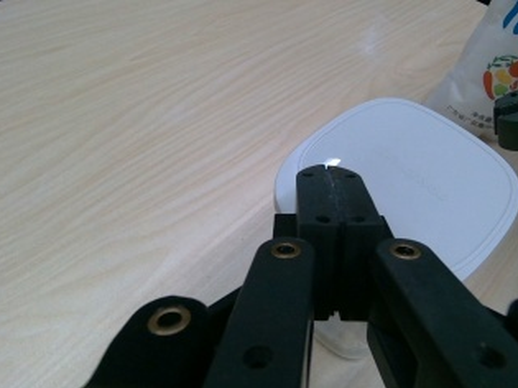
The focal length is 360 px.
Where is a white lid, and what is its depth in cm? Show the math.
Location: (413, 180)
Endpoints: (304, 141), (514, 219)
Span in pixels = √((514 − 304)² + (219 − 141)²) = 224 px
Actual span ≈ 7.2 cm
Depth = focal length × actual span ÷ span in pixels = 360 × 7.2 ÷ 224 = 11.6 cm
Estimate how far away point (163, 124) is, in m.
0.290
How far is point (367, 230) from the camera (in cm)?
8.3
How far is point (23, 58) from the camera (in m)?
0.321
